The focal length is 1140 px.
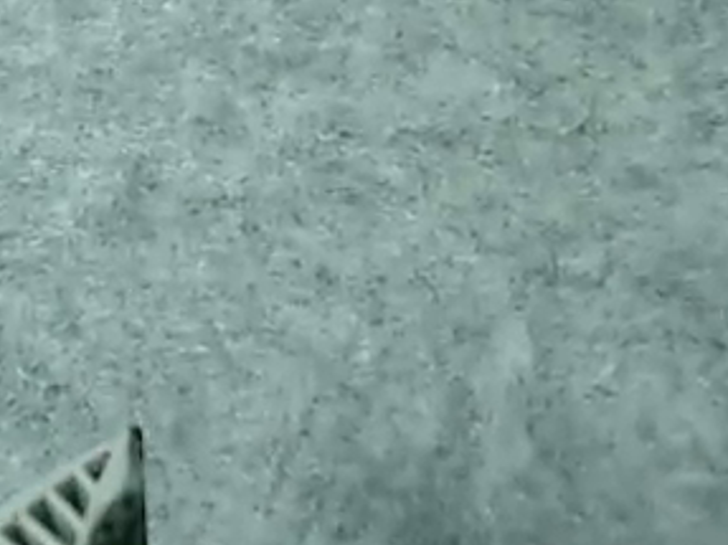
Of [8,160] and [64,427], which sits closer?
[64,427]

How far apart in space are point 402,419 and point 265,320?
31 mm

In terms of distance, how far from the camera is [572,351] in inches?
8.41

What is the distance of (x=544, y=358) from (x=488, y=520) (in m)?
0.032

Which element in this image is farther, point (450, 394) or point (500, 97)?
point (500, 97)

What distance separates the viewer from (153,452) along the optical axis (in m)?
0.204

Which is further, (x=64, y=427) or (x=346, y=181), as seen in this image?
(x=346, y=181)

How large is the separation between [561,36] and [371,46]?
3.9 cm

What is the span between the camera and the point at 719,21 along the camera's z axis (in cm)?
24.3

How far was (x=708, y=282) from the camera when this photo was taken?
0.722ft

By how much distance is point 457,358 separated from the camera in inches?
8.36

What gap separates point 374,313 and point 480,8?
0.238 feet

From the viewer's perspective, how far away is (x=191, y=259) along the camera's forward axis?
21.8cm

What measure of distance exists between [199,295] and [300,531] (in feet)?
0.158

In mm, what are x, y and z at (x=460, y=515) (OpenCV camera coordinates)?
(17, 42, 201)

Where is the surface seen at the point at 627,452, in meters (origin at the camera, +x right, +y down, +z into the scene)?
(0.046, 0.032, 0.207)

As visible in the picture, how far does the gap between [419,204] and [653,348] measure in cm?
5.1

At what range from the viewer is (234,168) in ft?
0.743

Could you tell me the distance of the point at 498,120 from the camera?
0.232 m

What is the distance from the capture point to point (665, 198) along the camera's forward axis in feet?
0.744

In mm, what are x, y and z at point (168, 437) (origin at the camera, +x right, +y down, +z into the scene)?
(-35, 30, 205)
